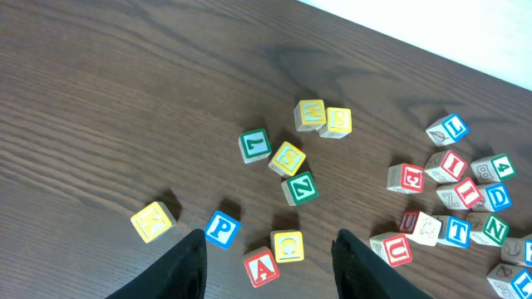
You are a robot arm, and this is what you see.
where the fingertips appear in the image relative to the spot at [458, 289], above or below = Above.
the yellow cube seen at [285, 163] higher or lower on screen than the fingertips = Higher.
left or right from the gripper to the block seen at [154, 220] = Left.
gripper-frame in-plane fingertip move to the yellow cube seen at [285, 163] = Right 2.0 cm, down 7.5 cm.
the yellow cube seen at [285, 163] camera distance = 30.3 cm.
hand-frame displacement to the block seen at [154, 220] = Left 11.4 cm, down 11.0 cm, forward 13.9 cm.
